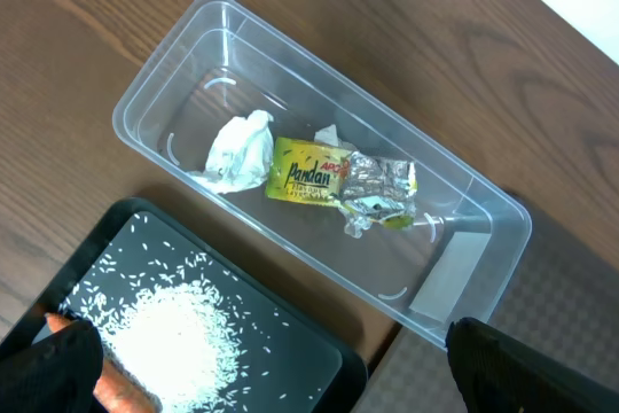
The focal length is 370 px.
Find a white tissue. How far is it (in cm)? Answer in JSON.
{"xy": [240, 154], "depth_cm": 32.6}
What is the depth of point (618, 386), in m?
0.410
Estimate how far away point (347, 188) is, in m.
0.316
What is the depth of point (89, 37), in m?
0.353
